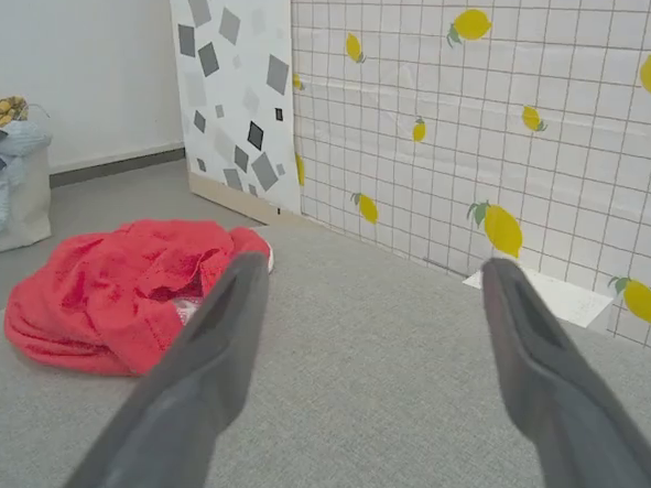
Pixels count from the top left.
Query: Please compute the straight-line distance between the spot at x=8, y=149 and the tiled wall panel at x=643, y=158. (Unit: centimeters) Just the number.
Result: 135.6
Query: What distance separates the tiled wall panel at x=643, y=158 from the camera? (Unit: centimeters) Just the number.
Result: 77.2
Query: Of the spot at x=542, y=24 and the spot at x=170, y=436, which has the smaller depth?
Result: spot at x=170, y=436
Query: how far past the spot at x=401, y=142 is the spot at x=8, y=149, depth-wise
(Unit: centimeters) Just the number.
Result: 23.7
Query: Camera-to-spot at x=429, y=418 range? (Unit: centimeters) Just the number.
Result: 32.4
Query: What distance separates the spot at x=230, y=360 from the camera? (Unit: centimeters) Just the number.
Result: 8.7
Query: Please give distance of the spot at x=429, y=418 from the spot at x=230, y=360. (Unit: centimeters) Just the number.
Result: 26.3
